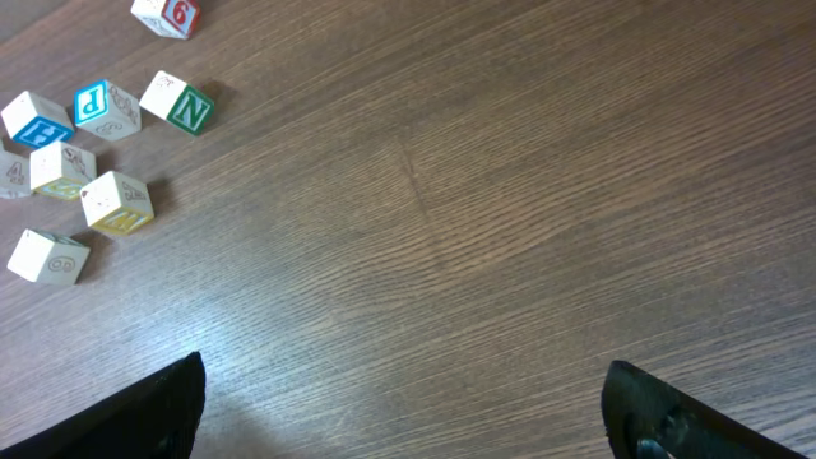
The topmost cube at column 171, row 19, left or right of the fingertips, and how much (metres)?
left: 0.183
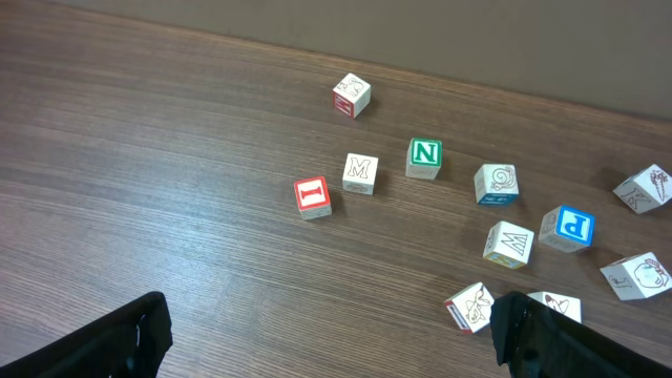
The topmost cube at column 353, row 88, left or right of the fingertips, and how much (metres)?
right: 0.018
